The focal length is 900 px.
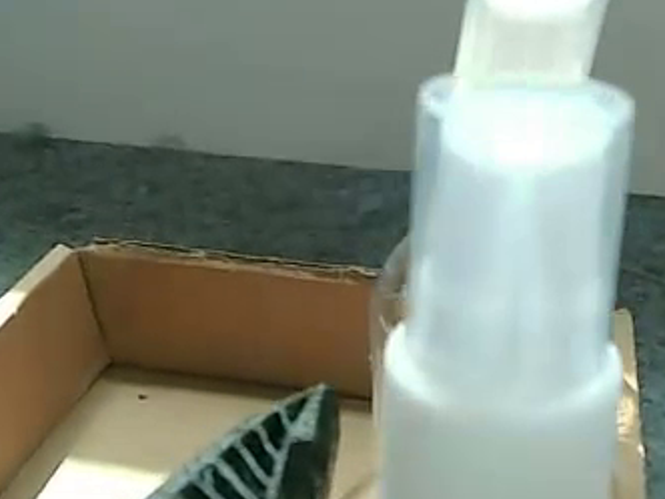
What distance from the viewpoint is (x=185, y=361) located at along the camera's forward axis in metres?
0.263

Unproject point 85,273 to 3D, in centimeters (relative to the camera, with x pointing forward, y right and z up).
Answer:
(25.8, -6.8, -0.7)

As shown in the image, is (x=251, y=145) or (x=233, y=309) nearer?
(x=233, y=309)

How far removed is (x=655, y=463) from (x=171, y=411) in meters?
0.132

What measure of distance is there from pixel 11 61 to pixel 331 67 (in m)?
0.142

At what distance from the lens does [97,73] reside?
15.50 inches

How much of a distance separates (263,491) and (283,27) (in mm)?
281

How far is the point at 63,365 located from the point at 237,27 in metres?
0.168

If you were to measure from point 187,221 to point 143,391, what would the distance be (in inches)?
3.99

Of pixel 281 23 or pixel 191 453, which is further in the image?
pixel 281 23

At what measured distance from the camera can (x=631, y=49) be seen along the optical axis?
1.068ft

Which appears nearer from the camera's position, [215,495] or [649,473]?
[215,495]

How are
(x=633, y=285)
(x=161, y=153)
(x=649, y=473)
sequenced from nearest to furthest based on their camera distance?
(x=649, y=473) < (x=633, y=285) < (x=161, y=153)

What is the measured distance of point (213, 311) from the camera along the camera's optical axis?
0.831 ft

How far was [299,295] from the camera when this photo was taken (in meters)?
0.245

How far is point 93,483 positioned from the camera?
0.234 meters

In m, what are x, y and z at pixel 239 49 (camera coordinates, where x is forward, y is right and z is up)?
(0.370, -0.037, 0.081)

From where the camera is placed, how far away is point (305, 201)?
36.0cm

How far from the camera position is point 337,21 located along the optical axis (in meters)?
0.351

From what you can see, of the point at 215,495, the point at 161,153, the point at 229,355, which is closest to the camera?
the point at 215,495

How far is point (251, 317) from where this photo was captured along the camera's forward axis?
25.1 centimetres

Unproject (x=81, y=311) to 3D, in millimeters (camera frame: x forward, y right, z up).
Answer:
(258, -69, -17)

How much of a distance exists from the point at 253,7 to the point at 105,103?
3.36 inches
